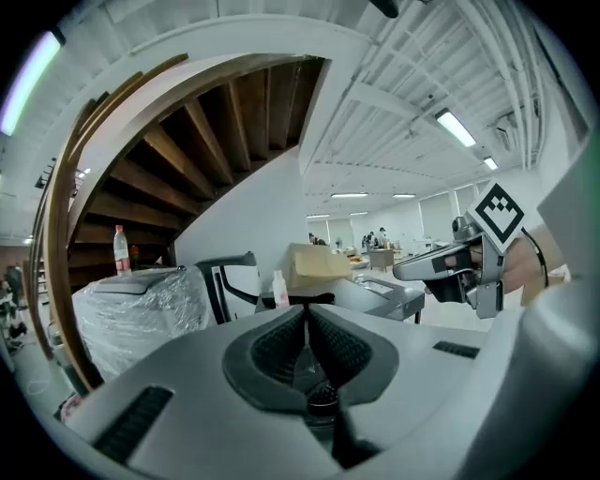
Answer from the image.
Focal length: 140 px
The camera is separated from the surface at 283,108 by 103.8 cm.
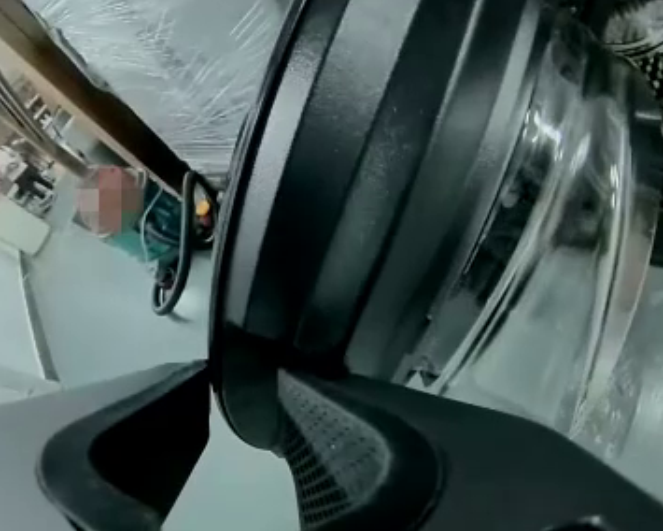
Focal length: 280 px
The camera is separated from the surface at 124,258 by 122.4 cm.
